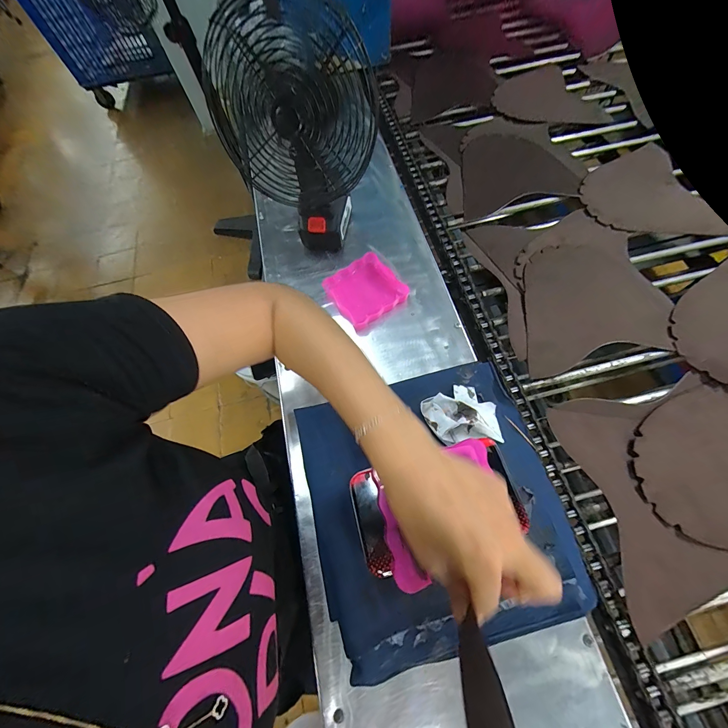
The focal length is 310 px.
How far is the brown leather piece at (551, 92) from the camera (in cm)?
74.9
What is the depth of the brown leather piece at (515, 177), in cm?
69.0
